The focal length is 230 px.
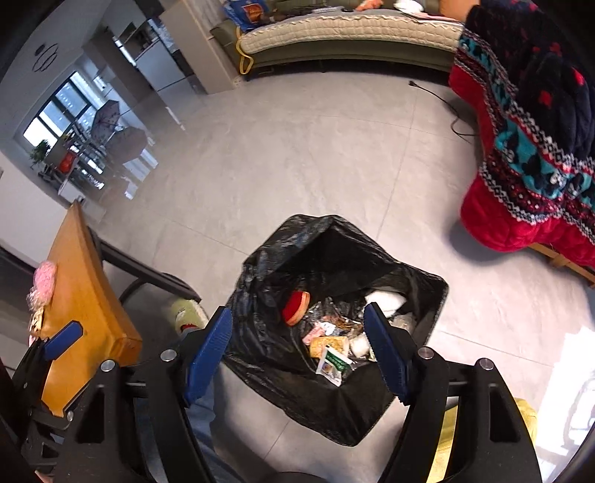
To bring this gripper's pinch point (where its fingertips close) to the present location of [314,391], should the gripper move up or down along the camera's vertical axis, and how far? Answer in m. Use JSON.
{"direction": "down", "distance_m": 0.243}

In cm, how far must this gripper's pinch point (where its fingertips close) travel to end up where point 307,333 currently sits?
43.4

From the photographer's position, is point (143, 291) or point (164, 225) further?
point (164, 225)

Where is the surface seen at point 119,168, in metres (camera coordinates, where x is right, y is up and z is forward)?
(-1.773, 0.811, 1.644)

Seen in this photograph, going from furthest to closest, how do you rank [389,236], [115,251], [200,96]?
[200,96]
[389,236]
[115,251]

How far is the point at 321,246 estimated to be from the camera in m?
0.444

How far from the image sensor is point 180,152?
1.198 meters

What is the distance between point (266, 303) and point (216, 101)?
5.503 feet

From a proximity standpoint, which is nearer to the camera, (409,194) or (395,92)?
(409,194)

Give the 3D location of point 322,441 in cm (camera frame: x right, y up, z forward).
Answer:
(6.1, -47.6, 41.7)

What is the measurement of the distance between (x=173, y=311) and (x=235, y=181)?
556 mm

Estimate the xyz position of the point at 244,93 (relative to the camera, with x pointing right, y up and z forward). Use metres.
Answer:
(-0.375, 1.116, 1.308)

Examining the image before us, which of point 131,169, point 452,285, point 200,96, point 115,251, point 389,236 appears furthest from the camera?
point 200,96

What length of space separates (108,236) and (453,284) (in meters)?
1.782

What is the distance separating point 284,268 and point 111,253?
41.8 cm

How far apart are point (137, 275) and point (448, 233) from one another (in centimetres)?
85.0

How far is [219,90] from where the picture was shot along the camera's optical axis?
4.847 feet

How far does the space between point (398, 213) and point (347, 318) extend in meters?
0.340

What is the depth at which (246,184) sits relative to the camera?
85.1cm

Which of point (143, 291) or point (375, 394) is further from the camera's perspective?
point (143, 291)

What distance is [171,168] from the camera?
3.745 ft

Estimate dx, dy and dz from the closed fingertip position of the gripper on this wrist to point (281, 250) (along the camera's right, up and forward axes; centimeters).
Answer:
(-3.0, 3.6, 26.9)

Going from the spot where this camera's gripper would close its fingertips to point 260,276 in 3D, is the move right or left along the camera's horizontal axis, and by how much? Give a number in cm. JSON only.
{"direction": "left", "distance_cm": 6.7}

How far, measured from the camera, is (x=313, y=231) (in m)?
0.397

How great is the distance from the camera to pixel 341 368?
45.5 cm

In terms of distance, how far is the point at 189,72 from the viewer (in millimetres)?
2378

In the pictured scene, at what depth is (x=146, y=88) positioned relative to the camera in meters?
3.047
